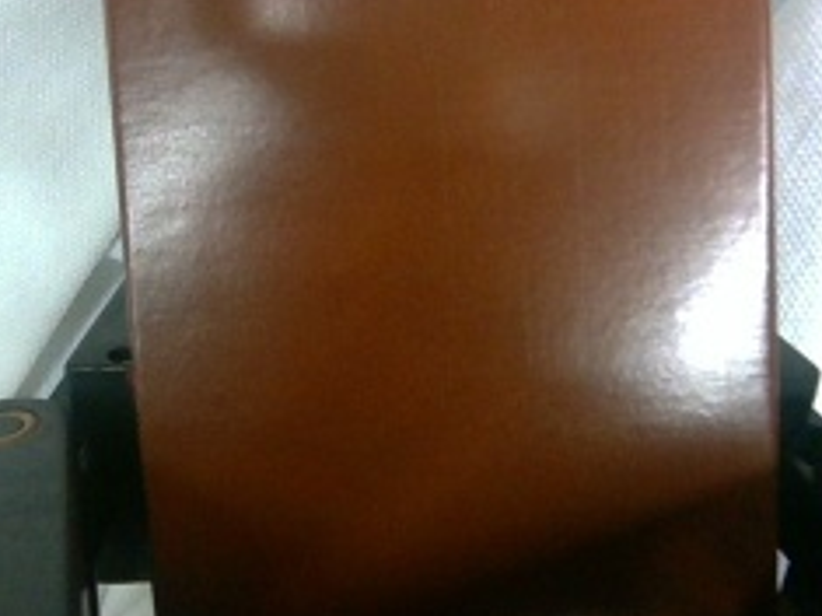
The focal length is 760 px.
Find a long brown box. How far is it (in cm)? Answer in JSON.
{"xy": [442, 33], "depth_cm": 6.6}
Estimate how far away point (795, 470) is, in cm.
7.4
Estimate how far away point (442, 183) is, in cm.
6.7
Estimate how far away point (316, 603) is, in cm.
6.9
